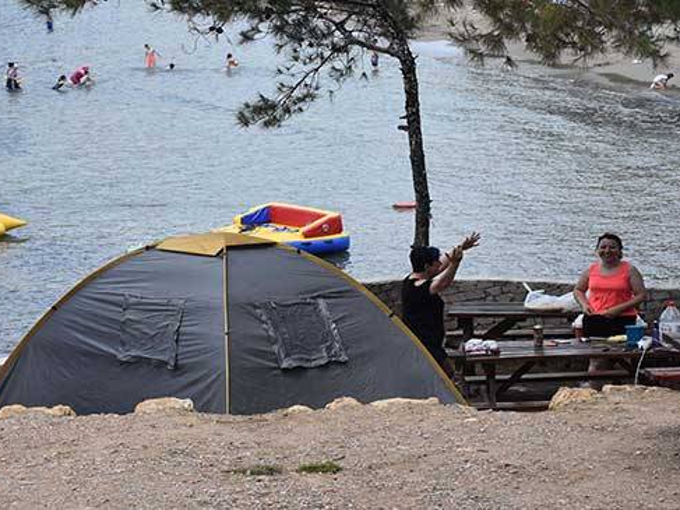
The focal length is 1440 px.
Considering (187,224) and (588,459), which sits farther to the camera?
(187,224)

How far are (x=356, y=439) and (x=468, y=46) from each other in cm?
705

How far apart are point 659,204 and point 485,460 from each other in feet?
88.9

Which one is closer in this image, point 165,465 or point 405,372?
point 165,465

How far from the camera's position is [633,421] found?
842 centimetres

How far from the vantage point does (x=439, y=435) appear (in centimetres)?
804

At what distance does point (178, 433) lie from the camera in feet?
26.8

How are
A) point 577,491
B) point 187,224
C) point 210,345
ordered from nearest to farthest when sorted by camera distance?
point 577,491
point 210,345
point 187,224

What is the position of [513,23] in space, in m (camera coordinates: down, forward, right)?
(-2.14, 13.25, 1.60)

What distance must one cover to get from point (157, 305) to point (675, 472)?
14.8 feet

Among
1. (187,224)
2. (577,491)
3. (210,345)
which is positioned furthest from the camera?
(187,224)

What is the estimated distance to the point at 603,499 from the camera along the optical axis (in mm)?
6650

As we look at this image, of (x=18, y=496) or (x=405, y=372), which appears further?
(x=405, y=372)

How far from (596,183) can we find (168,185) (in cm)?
1158

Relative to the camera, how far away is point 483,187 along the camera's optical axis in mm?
36863

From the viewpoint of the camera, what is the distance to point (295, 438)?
8.18 meters

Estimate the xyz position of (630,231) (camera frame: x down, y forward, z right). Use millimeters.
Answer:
(-499, 30134, 6106)

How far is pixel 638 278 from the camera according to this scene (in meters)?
11.1

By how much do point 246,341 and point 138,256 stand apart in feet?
4.42

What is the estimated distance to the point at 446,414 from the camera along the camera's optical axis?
28.5ft

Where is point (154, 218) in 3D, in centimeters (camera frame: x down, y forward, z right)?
(-86, 3401, -437)

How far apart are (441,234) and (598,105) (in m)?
24.7

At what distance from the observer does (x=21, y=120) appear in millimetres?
53281
